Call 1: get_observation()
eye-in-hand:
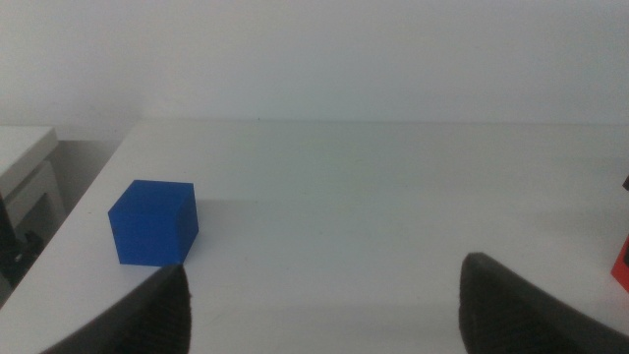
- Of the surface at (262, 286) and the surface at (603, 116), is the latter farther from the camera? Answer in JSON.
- {"value": true}
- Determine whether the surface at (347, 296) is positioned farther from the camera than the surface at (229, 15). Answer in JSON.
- {"value": false}
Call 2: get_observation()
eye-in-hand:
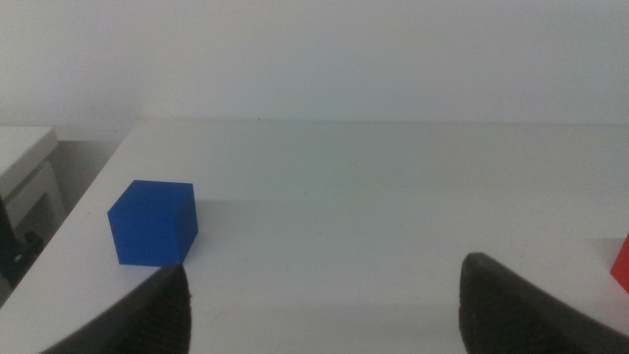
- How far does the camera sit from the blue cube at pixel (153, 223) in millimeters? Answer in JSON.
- {"value_mm": 344}
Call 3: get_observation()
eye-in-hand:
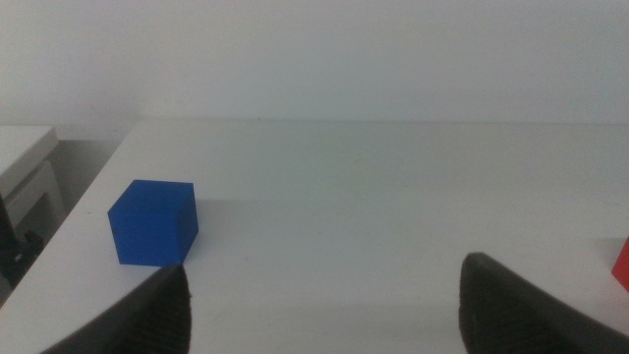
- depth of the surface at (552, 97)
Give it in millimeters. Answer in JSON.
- {"value_mm": 619}
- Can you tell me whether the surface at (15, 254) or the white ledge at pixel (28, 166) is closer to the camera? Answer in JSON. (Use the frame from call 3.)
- {"value": "surface at (15, 254)"}
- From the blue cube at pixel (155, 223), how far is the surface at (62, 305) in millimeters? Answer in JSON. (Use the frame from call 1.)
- {"value_mm": 86}
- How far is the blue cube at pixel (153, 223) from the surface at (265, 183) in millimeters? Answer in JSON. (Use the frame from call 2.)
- {"value_mm": 161}
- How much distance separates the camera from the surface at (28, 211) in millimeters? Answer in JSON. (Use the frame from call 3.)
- {"value_mm": 594}
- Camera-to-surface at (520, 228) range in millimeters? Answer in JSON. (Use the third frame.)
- {"value_mm": 417}
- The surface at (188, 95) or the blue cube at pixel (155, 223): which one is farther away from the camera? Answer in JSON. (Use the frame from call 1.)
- {"value": "surface at (188, 95)"}
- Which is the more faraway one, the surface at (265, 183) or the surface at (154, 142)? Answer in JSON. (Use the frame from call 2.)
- {"value": "surface at (154, 142)"}
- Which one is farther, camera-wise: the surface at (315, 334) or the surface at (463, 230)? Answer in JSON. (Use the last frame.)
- {"value": "surface at (463, 230)"}
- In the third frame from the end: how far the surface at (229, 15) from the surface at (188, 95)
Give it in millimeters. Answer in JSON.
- {"value_mm": 123}
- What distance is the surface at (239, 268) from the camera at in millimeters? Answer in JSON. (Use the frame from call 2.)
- {"value_mm": 366}
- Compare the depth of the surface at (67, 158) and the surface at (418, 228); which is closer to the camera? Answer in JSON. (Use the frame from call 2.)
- {"value": "surface at (418, 228)"}
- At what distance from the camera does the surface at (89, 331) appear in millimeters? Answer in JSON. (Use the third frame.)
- {"value_mm": 82}
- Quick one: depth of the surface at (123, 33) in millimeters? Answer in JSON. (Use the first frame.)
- {"value_mm": 577}
